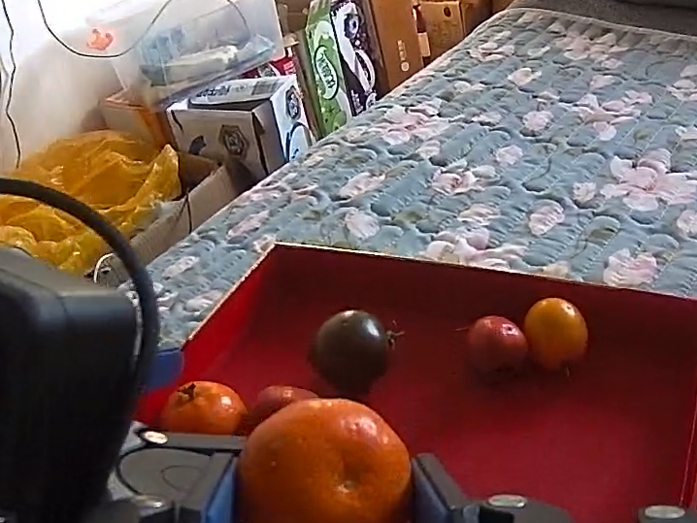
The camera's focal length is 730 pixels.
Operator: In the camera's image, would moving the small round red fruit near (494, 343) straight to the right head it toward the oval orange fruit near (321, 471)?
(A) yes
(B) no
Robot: (B) no
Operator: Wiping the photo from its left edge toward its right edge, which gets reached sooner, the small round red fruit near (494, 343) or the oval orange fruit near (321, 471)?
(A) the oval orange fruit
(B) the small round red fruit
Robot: (A) the oval orange fruit
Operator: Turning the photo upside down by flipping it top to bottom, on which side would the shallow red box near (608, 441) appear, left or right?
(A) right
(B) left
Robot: (A) right
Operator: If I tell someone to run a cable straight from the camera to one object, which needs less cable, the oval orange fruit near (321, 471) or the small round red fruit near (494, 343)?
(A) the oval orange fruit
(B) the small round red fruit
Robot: (A) the oval orange fruit
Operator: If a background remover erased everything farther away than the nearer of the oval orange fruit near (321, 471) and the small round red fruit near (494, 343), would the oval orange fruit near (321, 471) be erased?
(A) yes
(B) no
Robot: (B) no
